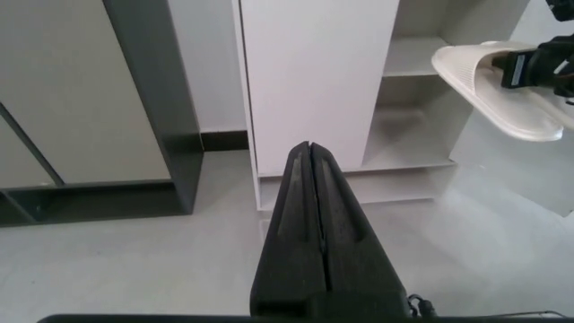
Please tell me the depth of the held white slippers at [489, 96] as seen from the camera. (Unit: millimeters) Somewhere near 327 mm.
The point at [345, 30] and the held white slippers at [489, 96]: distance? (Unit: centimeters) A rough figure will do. approx 21 cm
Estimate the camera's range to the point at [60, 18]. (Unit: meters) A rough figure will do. About 0.39 m.
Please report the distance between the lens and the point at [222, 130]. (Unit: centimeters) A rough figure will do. Roughly 83 cm.
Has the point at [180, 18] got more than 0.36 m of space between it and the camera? yes
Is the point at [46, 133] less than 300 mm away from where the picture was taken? no
